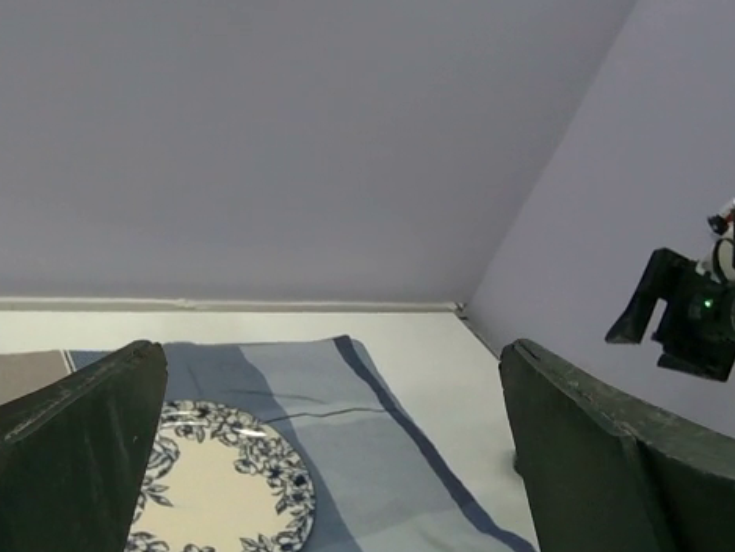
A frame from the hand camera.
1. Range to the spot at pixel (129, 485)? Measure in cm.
~13 centimetres
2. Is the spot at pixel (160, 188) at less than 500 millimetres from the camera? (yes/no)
No
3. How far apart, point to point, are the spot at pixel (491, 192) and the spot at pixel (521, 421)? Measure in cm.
~91 centimetres
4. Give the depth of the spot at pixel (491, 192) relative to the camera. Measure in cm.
~102 centimetres
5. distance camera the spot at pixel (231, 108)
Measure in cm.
~72 centimetres
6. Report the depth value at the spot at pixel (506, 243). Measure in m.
~1.10 metres
